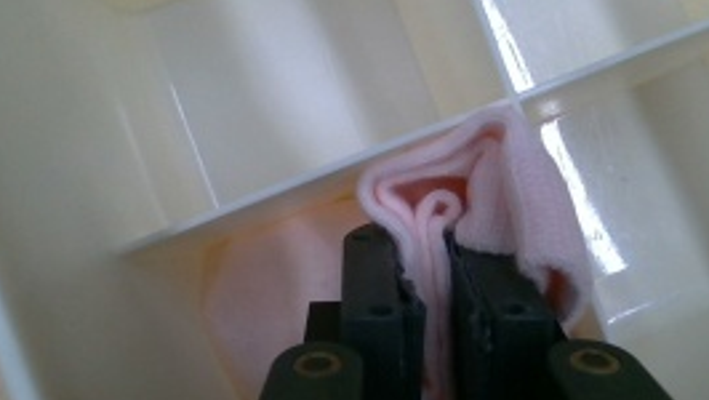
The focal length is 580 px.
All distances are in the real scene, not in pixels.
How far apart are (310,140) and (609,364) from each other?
8.6 centimetres

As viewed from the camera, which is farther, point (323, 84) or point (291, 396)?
point (323, 84)

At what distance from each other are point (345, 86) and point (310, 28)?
1.6 cm

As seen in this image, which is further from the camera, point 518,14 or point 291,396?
point 518,14

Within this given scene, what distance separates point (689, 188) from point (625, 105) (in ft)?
0.081

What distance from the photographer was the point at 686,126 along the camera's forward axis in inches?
5.35

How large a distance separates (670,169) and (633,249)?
0.069 feet

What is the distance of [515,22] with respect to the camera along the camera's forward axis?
0.137 meters

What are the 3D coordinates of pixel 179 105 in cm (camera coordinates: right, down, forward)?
(-4.0, -2.2, 13.6)

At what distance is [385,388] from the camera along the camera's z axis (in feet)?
0.245

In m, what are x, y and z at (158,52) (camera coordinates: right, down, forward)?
(-0.045, -0.034, 0.137)

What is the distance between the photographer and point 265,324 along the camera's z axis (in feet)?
0.402

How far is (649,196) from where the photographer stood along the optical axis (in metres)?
0.135

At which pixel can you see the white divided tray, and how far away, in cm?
(259, 57), 13.7 cm

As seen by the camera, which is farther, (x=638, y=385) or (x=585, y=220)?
(x=585, y=220)

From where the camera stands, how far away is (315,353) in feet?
0.231

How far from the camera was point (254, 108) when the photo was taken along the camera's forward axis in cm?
13.6

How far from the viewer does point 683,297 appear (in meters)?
0.133

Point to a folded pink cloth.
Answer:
(473, 196)
